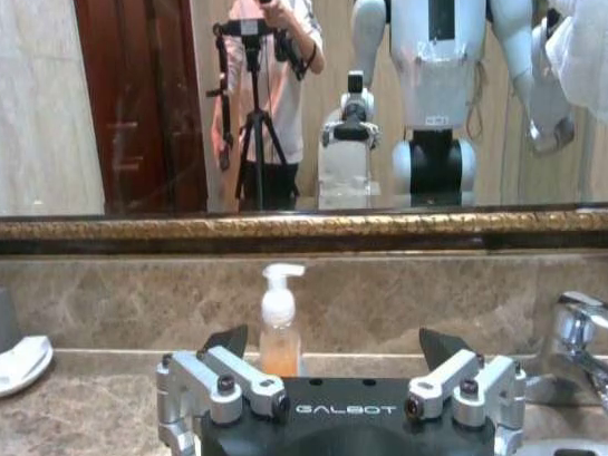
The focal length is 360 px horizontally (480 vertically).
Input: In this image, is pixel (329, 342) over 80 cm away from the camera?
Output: no
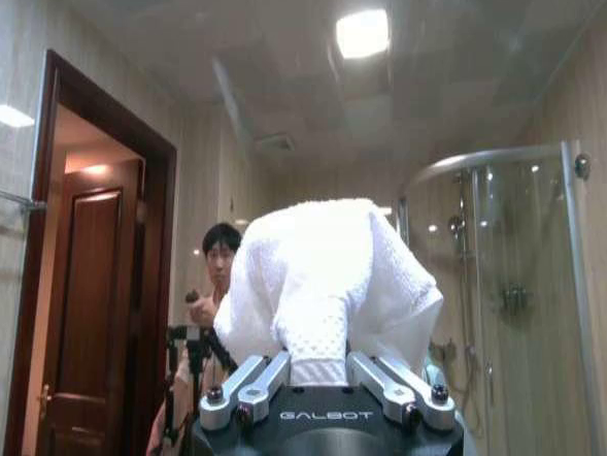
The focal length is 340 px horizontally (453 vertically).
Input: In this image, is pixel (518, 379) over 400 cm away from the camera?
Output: no
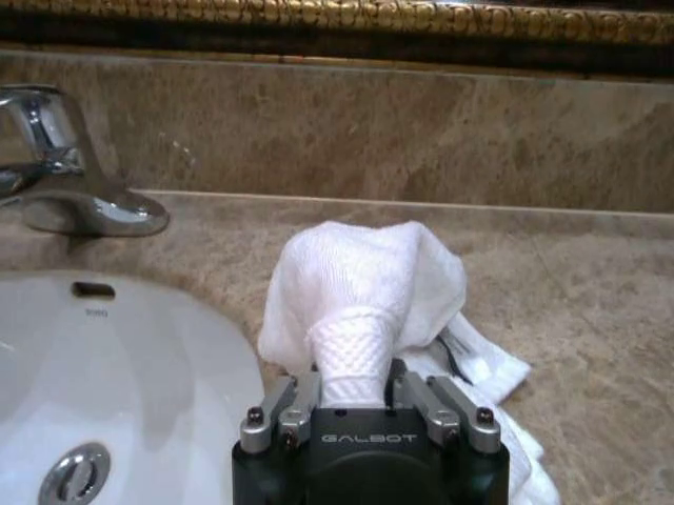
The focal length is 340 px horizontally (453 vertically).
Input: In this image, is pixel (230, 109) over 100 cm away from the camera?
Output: no
